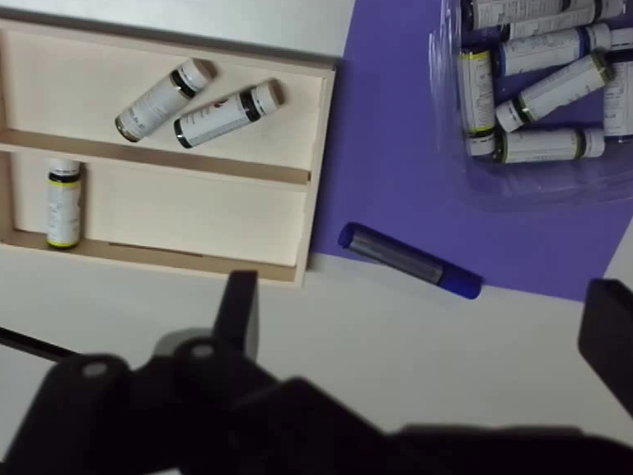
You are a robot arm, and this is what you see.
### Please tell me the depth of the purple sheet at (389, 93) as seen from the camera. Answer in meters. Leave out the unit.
0.454

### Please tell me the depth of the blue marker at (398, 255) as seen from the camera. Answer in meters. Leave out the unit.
0.497

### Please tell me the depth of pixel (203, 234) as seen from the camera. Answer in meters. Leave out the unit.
0.507

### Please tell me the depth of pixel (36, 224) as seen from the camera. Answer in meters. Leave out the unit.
0.506

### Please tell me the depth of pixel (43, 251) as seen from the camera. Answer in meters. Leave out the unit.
0.493

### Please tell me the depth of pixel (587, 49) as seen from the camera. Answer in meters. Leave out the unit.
0.414

